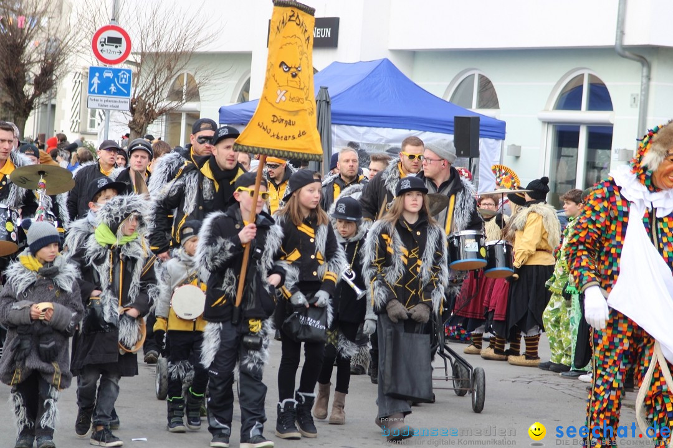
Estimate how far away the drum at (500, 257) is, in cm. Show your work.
Edges: (499, 240), (499, 278)
Physical size ≈ 32.6 cm
Size in pixels = 278 - 240 = 38 px
Focal length ≈ 1940 px
Distance from the camera = focal length · physical size / size in pixels = 1940 · 32.6 / 38 = 1664.3 cm
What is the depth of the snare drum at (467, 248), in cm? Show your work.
Edges: (467, 229), (467, 271)
Physical size ≈ 32.5 cm
Size in pixels = 271 - 229 = 42 px
Distance from the camera = focal length · physical size / size in pixels = 1940 · 32.5 / 42 = 1501.2 cm
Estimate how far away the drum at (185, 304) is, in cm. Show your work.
Edges: (187, 284), (187, 320)
Physical size ≈ 25.4 cm
Size in pixels = 320 - 284 = 36 px
Distance from the camera = focal length · physical size / size in pixels = 1940 · 25.4 / 36 = 1368.8 cm
